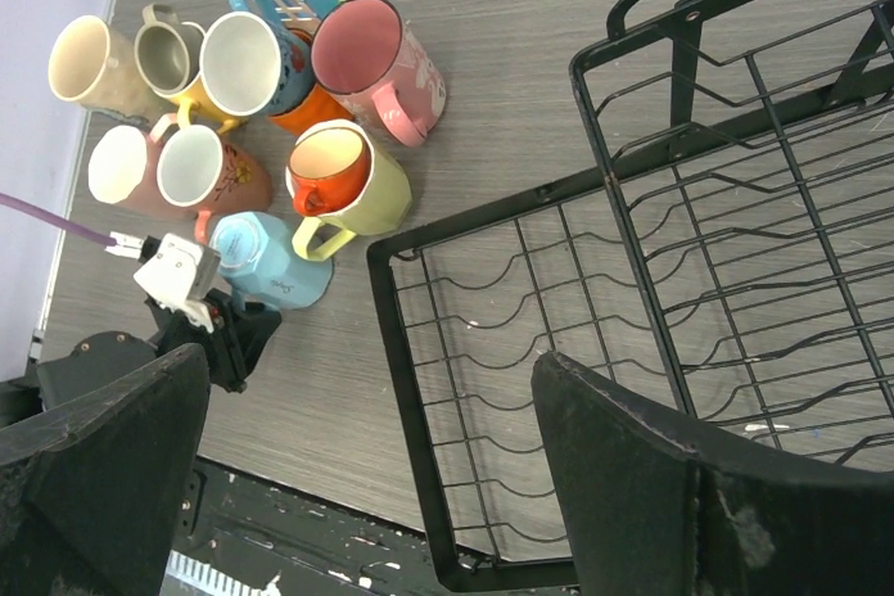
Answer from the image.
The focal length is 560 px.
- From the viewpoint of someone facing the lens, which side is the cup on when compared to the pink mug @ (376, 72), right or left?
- right
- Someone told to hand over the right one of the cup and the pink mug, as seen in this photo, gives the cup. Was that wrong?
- yes
